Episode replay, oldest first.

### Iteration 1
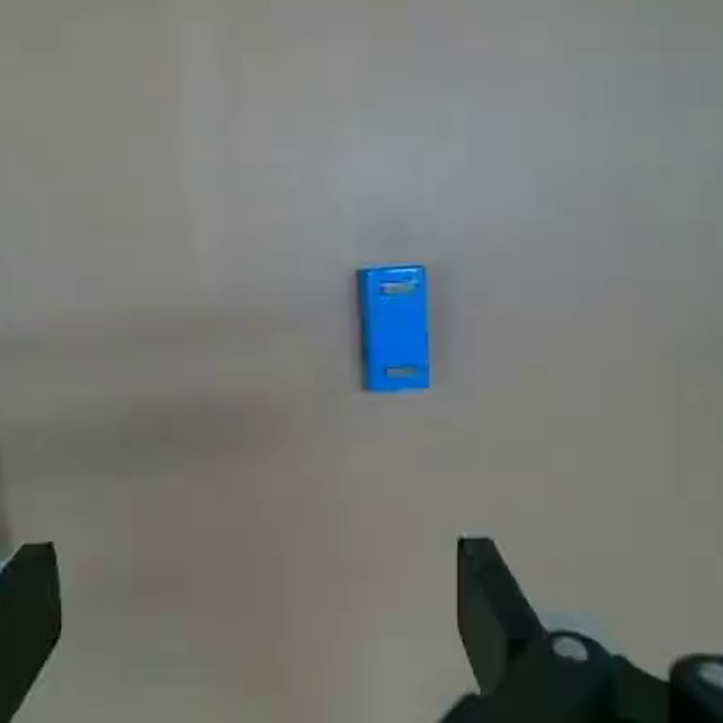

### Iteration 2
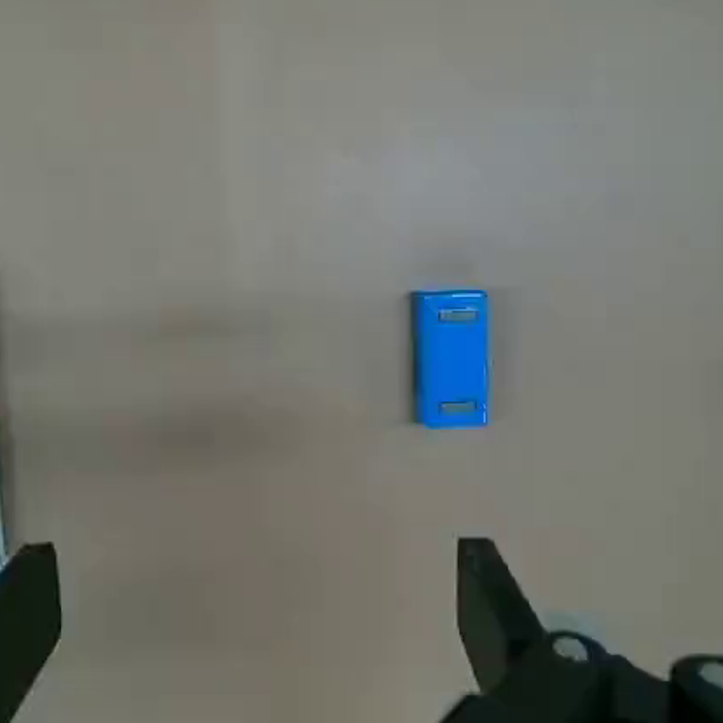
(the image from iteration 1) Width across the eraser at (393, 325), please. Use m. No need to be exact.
In reality, the eraser at (393, 325) is 0.06 m wide.
